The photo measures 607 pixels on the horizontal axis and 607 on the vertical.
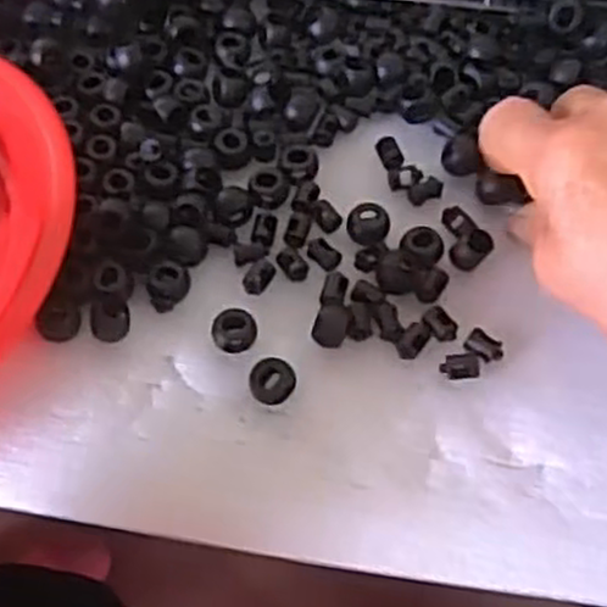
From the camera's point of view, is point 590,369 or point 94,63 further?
point 94,63

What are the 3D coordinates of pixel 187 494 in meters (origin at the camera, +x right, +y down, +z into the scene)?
(-0.043, 0.071, 0.337)

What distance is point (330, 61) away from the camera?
0.428 meters

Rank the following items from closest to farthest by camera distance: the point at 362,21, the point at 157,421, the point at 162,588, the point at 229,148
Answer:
the point at 157,421 < the point at 229,148 < the point at 362,21 < the point at 162,588

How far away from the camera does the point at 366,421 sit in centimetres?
34.7

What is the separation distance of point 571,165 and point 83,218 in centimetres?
19.6

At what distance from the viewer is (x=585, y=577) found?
0.317 meters

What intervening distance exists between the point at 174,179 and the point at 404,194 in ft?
0.323

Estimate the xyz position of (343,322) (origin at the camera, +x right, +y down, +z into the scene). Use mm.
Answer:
(15, 7, 352)

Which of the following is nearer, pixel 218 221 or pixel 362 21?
pixel 218 221

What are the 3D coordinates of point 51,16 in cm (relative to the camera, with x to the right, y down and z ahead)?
(-11.9, -13.6, 43.0)

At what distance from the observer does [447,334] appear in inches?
14.19

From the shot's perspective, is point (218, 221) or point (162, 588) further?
point (162, 588)

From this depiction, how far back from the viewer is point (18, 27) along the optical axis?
16.98 inches

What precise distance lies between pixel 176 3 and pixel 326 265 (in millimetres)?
157

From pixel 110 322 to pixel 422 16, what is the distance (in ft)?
0.698

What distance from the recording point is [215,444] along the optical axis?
1.135 feet

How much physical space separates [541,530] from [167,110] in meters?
0.235

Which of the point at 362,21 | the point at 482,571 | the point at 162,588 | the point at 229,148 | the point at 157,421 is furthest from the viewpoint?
the point at 162,588

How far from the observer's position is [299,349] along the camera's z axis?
35.8cm

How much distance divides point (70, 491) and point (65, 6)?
0.762 ft

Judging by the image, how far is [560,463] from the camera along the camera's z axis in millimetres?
339

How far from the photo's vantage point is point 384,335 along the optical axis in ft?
1.177
